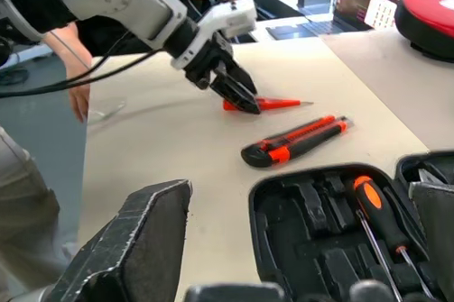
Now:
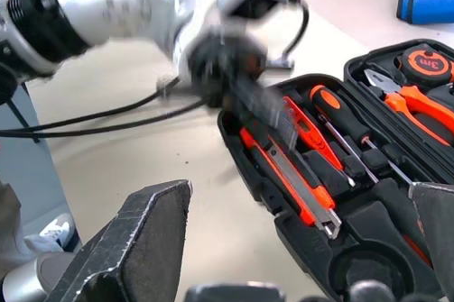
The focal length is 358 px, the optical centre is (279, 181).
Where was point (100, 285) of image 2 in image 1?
on the gripper
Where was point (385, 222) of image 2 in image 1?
out of view
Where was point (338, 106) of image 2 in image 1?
[380, 205]
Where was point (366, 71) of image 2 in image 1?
[421, 171]
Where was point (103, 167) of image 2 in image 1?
hidden
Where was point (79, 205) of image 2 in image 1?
hidden
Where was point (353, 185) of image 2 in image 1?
hidden
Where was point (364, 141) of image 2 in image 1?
[399, 250]
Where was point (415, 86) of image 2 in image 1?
out of view
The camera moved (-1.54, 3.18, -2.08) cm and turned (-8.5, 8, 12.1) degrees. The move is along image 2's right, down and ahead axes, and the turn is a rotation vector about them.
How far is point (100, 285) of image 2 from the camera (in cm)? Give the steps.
In image 1: it moves with the camera, so can't triangulate
Depth ≈ 5.8 cm
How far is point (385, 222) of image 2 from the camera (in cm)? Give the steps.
In image 1: out of view, so can't triangulate
Depth ≈ 26.5 cm
